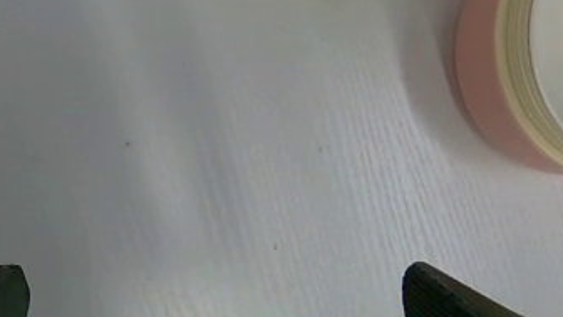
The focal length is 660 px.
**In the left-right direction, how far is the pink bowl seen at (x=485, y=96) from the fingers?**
Right by 11.8 centimeters

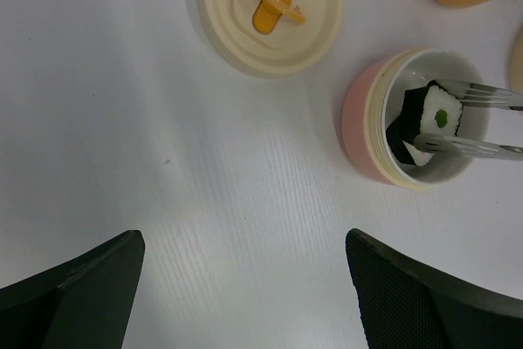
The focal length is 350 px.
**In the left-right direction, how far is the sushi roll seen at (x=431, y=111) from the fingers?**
Right by 14.3 centimeters

